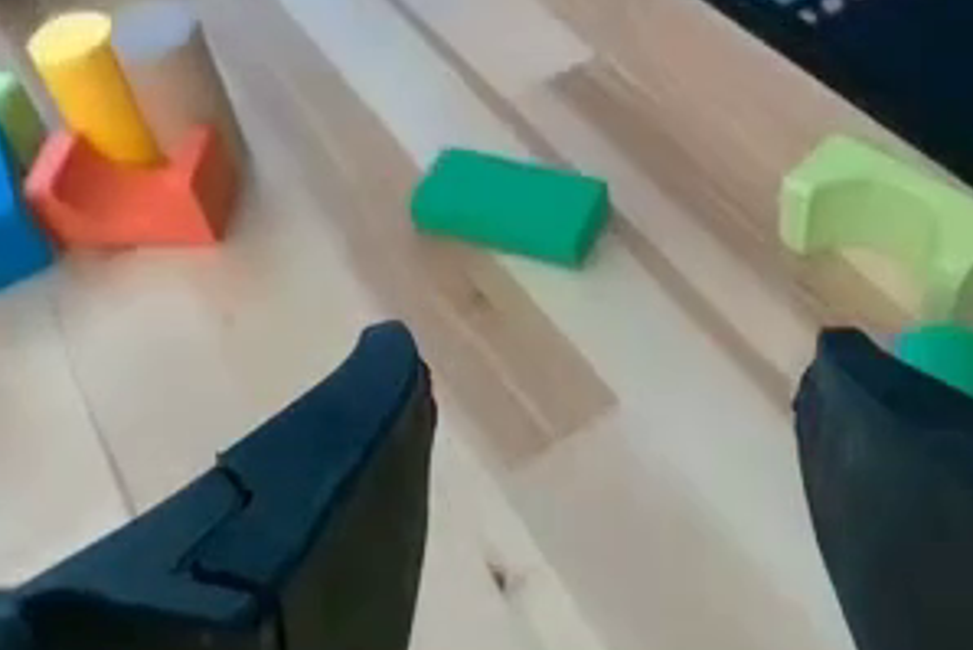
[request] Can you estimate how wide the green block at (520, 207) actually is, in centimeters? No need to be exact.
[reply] 3 centimeters
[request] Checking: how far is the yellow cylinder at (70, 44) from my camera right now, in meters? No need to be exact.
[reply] 0.35 meters
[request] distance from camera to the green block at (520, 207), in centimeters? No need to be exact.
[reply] 34 centimeters
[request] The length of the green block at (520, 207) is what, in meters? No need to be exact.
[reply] 0.06 meters
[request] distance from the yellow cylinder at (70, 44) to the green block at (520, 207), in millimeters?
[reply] 161 millimeters
